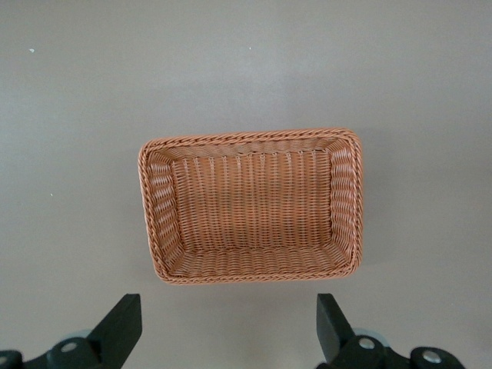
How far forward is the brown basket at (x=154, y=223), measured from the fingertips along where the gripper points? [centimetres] approx. 30.9 cm
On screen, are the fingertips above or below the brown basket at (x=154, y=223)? below
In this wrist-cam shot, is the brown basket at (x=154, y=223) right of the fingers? no
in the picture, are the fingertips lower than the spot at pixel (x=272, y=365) no
